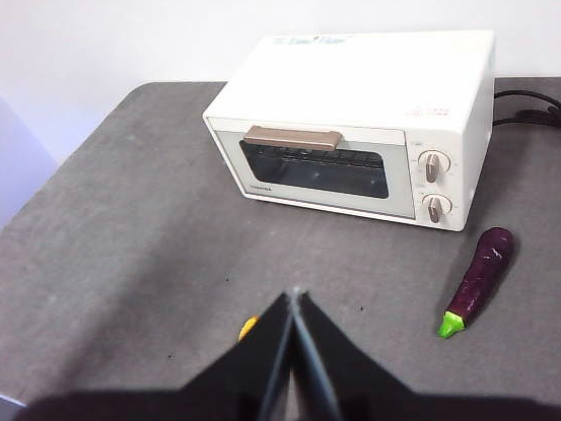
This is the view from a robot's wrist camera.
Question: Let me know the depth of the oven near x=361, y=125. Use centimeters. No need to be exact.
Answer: Maybe 55 centimeters.

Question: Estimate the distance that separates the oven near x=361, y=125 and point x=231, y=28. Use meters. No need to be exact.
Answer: Close to 0.56 meters.

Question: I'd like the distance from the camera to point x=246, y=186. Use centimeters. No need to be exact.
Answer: I'd say 76 centimeters.

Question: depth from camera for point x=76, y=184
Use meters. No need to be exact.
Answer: It's about 0.98 meters away.

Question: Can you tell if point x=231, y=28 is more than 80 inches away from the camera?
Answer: no

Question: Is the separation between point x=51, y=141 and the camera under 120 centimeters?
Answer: no

